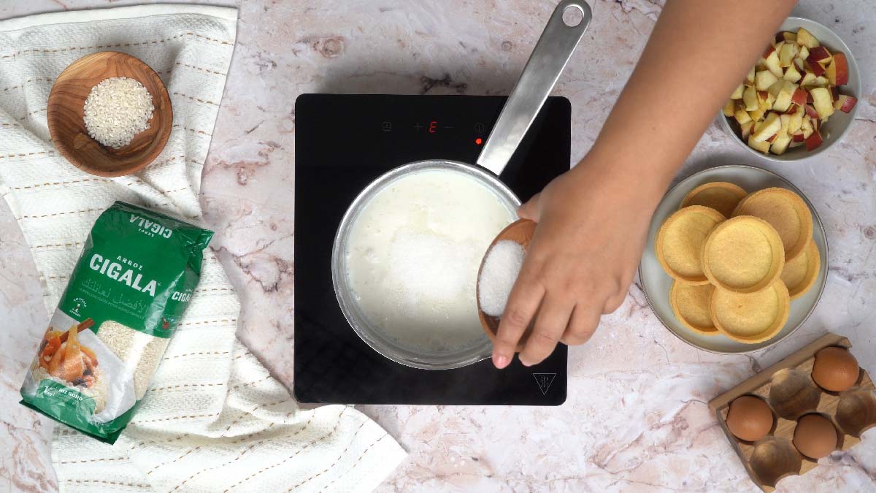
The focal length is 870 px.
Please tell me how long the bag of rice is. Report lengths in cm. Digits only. 21.9
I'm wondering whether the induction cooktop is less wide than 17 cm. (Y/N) N.
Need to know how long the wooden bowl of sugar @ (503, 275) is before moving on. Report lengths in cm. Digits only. 9.6
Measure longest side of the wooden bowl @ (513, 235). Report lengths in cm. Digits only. 9.7
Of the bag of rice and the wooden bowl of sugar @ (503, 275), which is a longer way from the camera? bag of rice
